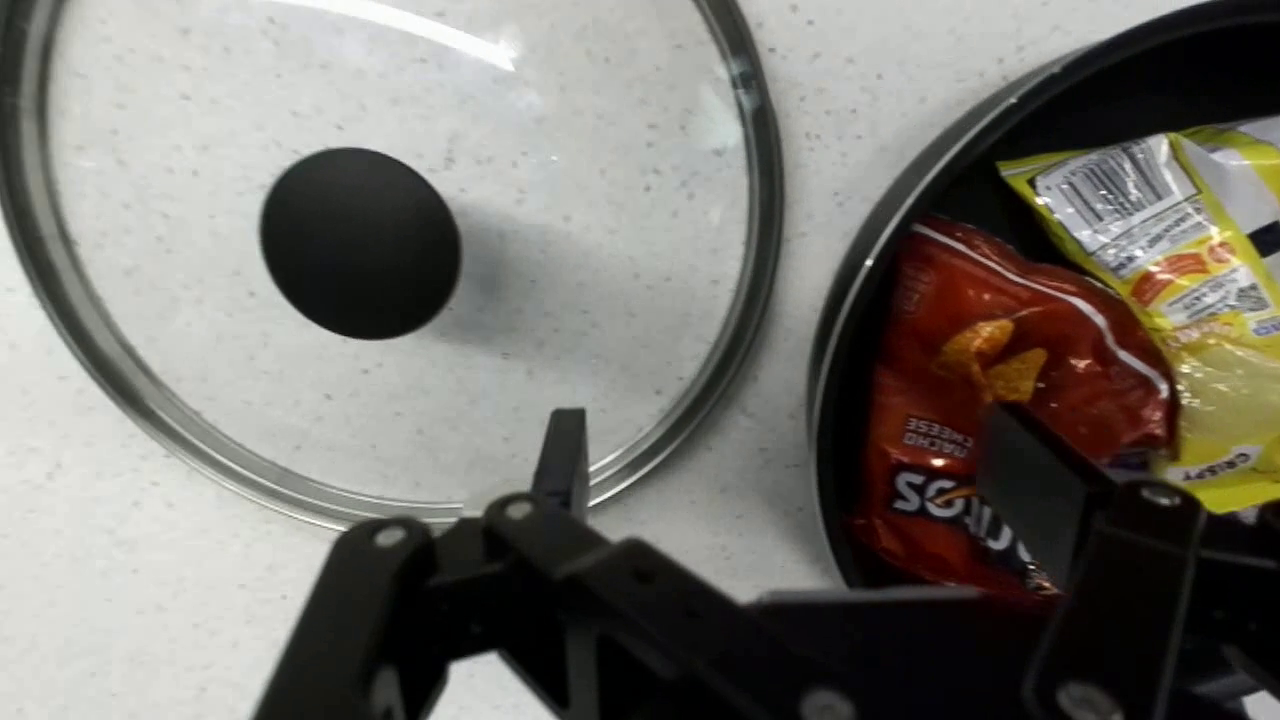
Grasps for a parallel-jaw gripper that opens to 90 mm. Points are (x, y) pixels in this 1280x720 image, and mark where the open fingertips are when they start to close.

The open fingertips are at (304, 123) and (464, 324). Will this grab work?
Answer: Yes

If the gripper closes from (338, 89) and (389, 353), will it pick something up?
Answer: Yes

